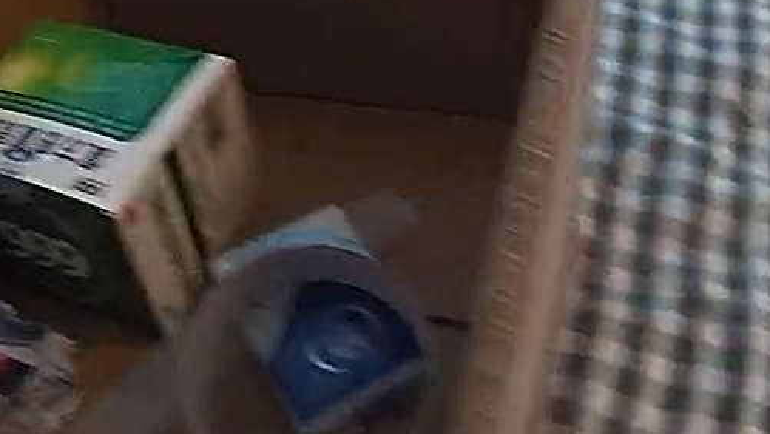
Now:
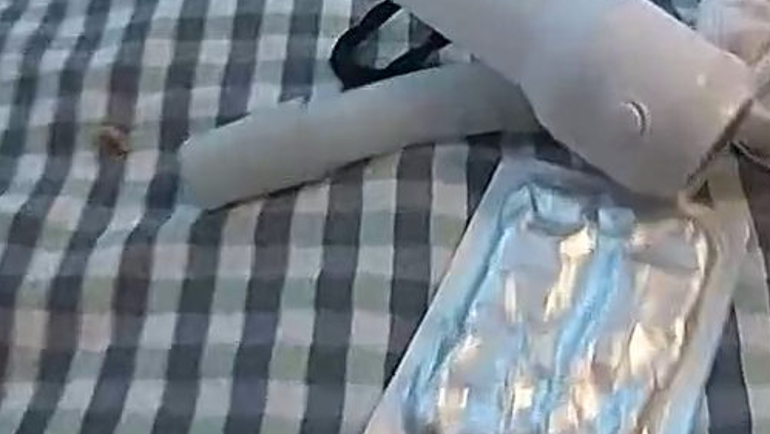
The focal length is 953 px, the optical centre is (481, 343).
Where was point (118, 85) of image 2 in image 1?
[742, 81]
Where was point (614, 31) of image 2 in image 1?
out of view
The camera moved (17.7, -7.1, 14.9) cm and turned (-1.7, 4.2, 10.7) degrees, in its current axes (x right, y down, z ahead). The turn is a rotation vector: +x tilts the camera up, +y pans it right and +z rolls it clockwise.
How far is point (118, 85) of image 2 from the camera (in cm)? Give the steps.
In image 1: (742, 81)
Lens distortion: too large to triangulate
Depth by eye ≈ 27.4 cm
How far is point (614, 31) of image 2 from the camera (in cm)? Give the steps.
In image 1: out of view, so can't triangulate
Depth by eye ≈ 22.1 cm
